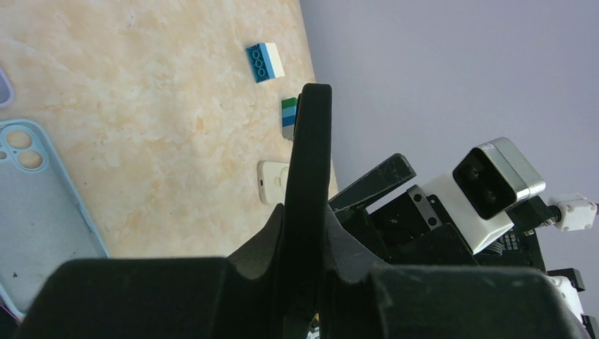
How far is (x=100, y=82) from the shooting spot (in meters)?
0.318

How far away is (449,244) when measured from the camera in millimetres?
205

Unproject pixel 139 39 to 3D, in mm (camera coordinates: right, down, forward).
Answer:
(-199, -157, 365)

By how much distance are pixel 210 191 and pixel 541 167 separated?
0.685 metres

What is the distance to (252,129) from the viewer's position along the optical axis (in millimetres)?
532

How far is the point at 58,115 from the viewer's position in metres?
0.280

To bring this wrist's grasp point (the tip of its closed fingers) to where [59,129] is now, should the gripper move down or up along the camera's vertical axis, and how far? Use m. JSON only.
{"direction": "up", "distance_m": 0.056}

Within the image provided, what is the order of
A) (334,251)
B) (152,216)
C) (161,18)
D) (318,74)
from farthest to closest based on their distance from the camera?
(318,74)
(161,18)
(152,216)
(334,251)

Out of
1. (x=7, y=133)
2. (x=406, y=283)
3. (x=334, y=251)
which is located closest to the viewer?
(x=406, y=283)

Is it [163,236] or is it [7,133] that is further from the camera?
[163,236]

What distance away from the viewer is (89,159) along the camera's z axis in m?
0.298

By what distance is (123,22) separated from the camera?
349mm

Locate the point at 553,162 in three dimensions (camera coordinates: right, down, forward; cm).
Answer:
(53.2, -1.6, 64.5)

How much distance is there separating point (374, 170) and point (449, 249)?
0.243 ft

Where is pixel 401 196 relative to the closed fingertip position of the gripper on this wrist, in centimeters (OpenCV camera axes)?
(7.5, 0.2, 8.8)

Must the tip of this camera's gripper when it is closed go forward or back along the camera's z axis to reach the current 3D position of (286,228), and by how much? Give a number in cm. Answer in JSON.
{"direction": "back", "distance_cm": 5.5}

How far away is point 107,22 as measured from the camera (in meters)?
0.332

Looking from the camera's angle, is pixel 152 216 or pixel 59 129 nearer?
pixel 59 129

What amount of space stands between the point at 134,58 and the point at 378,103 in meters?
0.588

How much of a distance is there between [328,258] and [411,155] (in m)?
0.741

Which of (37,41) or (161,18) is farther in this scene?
(161,18)

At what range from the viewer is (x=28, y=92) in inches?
10.36

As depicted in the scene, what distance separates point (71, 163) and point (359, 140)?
26.11 inches

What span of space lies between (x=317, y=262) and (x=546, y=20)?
782 millimetres

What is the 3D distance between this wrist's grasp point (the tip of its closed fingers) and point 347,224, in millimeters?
94

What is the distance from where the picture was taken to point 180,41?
0.420 metres

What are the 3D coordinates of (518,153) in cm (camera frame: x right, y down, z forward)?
(13.4, -1.0, 18.9)
